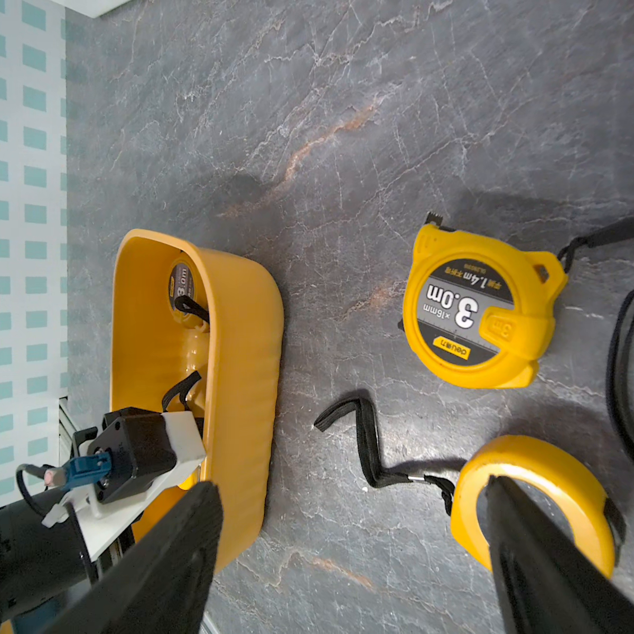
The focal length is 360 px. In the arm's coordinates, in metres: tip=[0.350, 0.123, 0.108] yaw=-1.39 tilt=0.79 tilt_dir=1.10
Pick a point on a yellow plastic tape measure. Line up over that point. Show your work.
Yellow plastic tape measure: at (482, 289)
Going straight down, the gripper lands at: (481, 415)
Error right in the image: about 0.011 m
Error up in the image: about 0.057 m
Image right, in the arm's axes = (cos(yaw), sin(yaw)) = (cos(-1.39), sin(-1.39)) = (0.180, -0.984)
Image up, in the arm's axes = (-sin(yaw), cos(yaw)) = (0.984, 0.180)
Move = error right * image right + error up * image up = 0.011 * (0.180, -0.984) + 0.057 * (0.984, 0.180) = (0.058, -0.001) m
Goal = tip + move = (0.350, 0.123) + (0.058, -0.001) = (0.408, 0.122) m
Length of the move = sqrt(0.058^2 + (-0.001)^2) = 0.058 m
Lined up before the move (within 0.02 m)? 0.058 >= 0.02, so no
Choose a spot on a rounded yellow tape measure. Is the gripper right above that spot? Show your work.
Rounded yellow tape measure: at (524, 458)
Going straight down, the gripper lands at: (481, 415)
Error right in the image: about 0.025 m
Error up in the image: about -0.006 m
Image right, in the arm's axes = (cos(yaw), sin(yaw)) = (cos(-1.39), sin(-1.39)) = (0.180, -0.984)
Image up, in the arm's axes = (-sin(yaw), cos(yaw)) = (0.984, 0.180)
Move = error right * image right + error up * image up = 0.025 * (0.180, -0.984) + (-0.006) * (0.984, 0.180) = (-0.001, -0.026) m
Goal = tip + move = (0.350, 0.123) + (-0.001, -0.026) = (0.349, 0.097) m
Length of the move = sqrt((-0.001)^2 + (-0.026)^2) = 0.026 m
Lined up (within 0.02 m)? 0.026 >= 0.02, so no
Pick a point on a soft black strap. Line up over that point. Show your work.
Soft black strap: at (355, 401)
Going straight down, the gripper lands at: (481, 415)
Error right in the image: about -0.074 m
Error up in the image: about -0.006 m, ignoring height (the point only appears above the landing spot because of the viewpoint)
Image right, in the arm's axes = (cos(yaw), sin(yaw)) = (cos(-1.39), sin(-1.39)) = (0.180, -0.984)
Image up, in the arm's axes = (-sin(yaw), cos(yaw)) = (0.984, 0.180)
Move = error right * image right + error up * image up = -0.074 * (0.180, -0.984) + (-0.006) * (0.984, 0.180) = (-0.019, 0.072) m
Goal = tip + move = (0.350, 0.123) + (-0.019, 0.072) = (0.331, 0.195) m
Length of the move = sqrt((-0.019)^2 + 0.072^2) = 0.074 m
Lined up before the move (within 0.02 m)? 0.074 >= 0.02, so no
